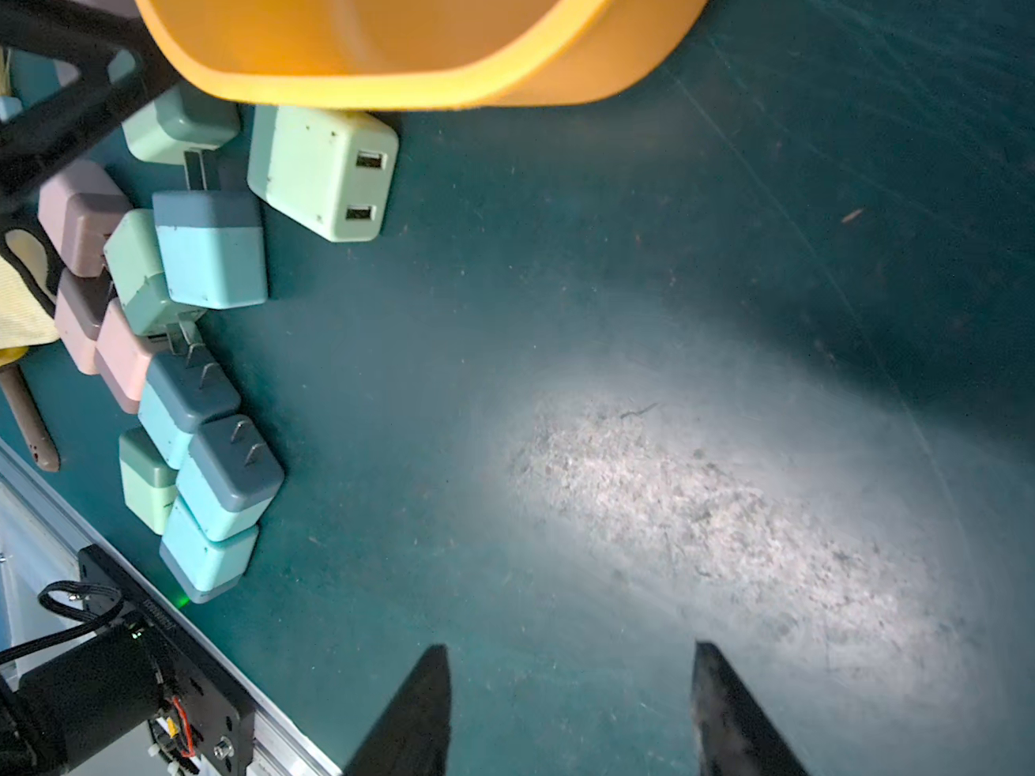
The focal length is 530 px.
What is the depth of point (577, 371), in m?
0.176
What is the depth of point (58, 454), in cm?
40.6
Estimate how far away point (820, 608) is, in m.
0.154
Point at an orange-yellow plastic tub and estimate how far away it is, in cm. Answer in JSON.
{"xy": [345, 22], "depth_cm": 18.5}
